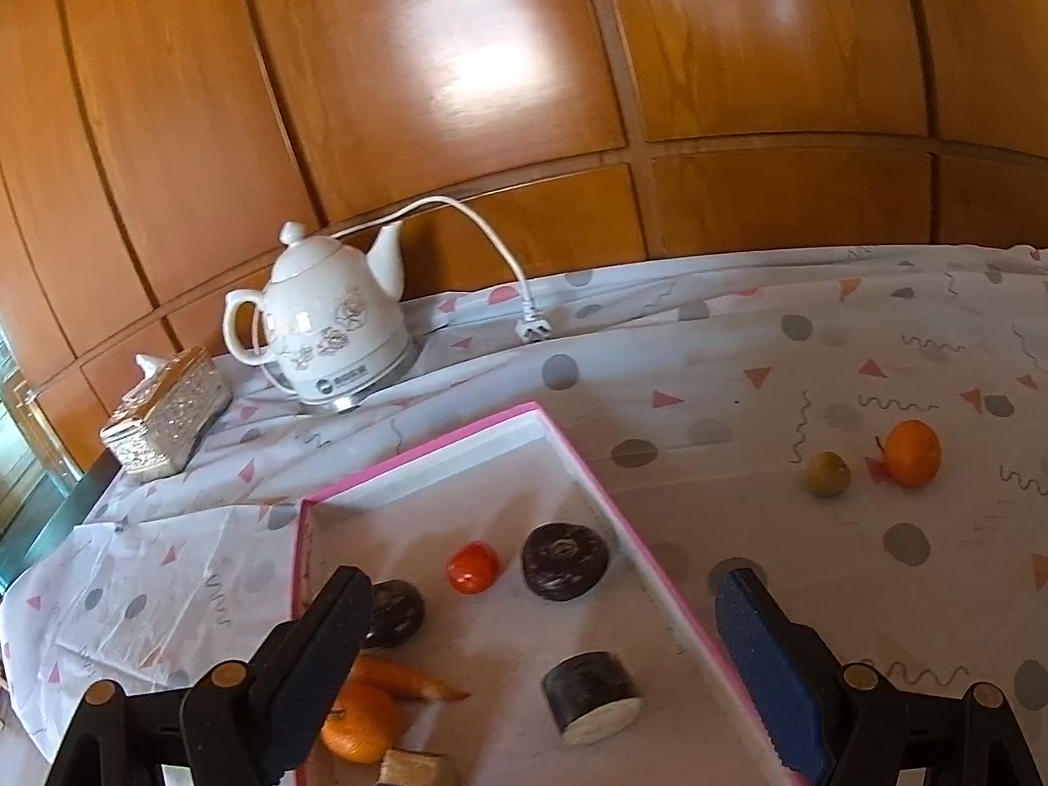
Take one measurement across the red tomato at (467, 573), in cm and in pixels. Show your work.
Physical span ~ 3.0 cm
Opposite edges: (452, 587), (495, 550)
Apparent span = sqrt((495 - 452)**2 + (587 - 550)**2) = 57 px
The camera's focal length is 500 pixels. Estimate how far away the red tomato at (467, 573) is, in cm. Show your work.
Distance = focal length * physical span / apparent span = 500 * 3.0 / 57 = 26.3 cm
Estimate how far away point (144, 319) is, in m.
0.64
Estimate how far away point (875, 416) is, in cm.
30.3
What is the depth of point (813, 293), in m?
0.41
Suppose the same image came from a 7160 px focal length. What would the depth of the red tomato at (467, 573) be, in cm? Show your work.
Distance = focal length * physical span / apparent span = 7160 * 3.0 / 57 = 376.8 cm
